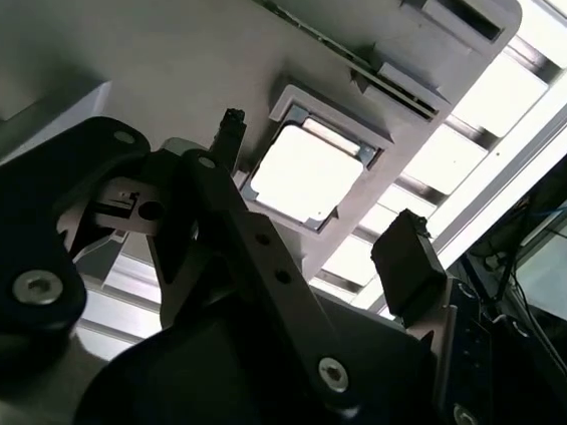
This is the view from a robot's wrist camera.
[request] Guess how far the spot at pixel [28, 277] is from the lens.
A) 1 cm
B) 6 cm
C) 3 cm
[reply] B)
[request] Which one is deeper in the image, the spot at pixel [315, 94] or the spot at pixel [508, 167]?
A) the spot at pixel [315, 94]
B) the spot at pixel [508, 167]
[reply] B)
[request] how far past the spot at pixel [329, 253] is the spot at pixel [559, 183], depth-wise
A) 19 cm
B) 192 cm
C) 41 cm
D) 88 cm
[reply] D)
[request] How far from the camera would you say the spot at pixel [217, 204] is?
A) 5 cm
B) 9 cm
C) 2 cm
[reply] B)
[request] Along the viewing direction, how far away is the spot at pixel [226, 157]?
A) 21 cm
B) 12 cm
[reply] B)
